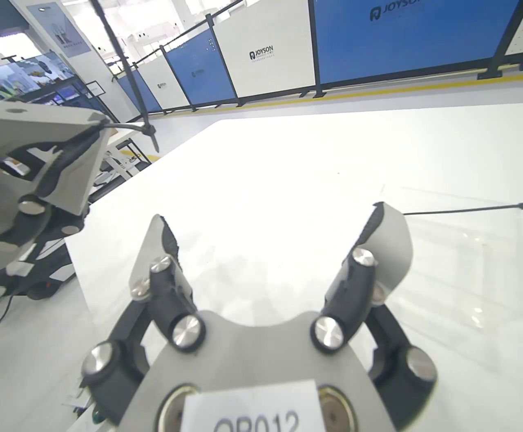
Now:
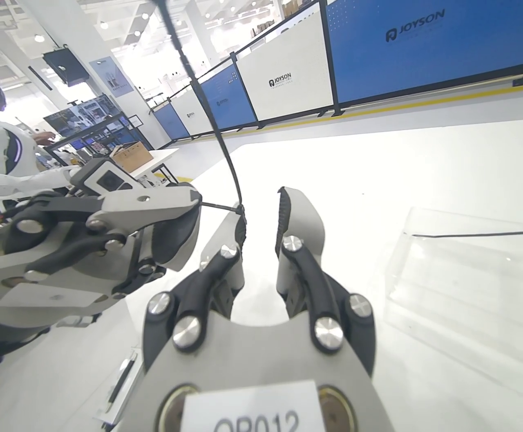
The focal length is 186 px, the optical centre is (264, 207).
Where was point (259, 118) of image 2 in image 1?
[238, 95]
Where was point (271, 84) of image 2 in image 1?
[252, 57]
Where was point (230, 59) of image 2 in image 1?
[206, 22]
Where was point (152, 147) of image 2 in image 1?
[117, 120]
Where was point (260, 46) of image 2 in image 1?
[240, 10]
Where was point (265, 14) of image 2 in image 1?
out of view
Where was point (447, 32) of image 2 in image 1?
[427, 16]
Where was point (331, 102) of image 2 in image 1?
[313, 82]
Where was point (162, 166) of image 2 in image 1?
[130, 142]
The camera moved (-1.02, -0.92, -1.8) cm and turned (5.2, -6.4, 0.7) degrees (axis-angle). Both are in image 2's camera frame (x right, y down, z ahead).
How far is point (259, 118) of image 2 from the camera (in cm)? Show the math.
In image 1: (238, 95)
Lens distortion: small
Without the rotation = (238, 95) rotated by (-5.2, 6.4, -0.7) degrees = (259, 118)
Parallax in x = 259 - 259 = 0 px, too small to triangulate
Depth by eye ~ 302.3 cm
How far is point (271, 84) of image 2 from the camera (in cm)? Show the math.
In image 1: (252, 57)
Lens distortion: small
Without the rotation = (252, 57) rotated by (-5.2, 6.4, -0.7) degrees = (271, 83)
Parallax in y = 83 - 84 = -1 px, too small to triangulate
Depth by eye ~ 251.4 cm
